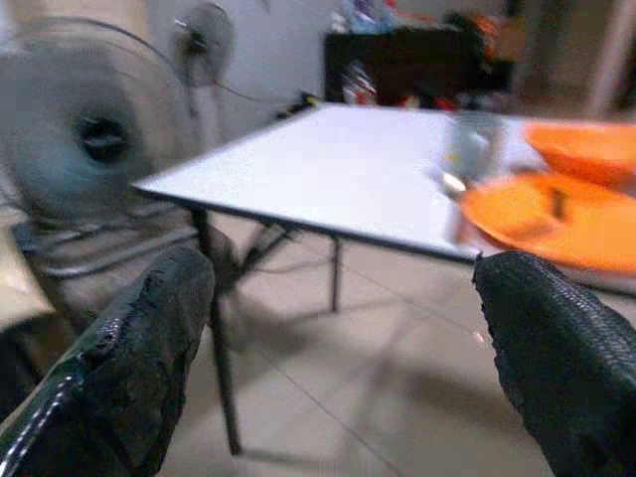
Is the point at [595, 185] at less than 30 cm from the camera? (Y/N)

N

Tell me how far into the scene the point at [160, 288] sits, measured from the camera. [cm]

8 cm

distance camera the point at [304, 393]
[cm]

108 cm

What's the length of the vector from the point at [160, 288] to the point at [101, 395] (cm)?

2 cm

